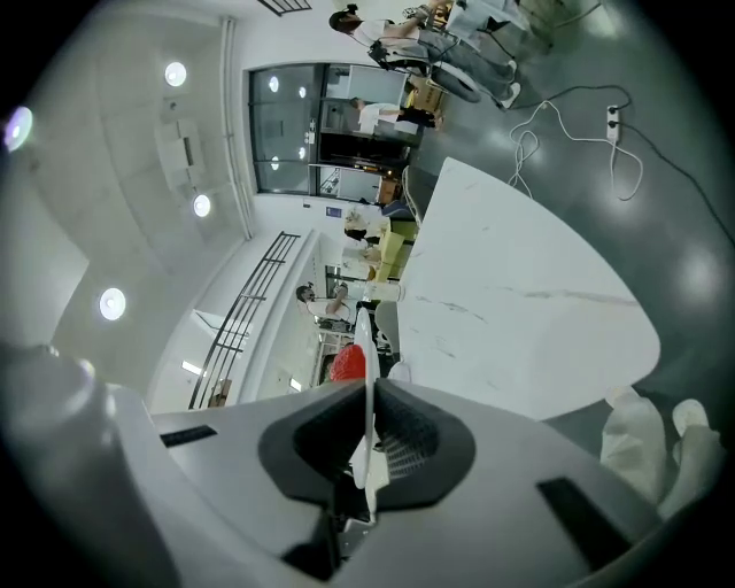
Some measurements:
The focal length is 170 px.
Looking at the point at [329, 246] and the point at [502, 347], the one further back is the point at [329, 246].
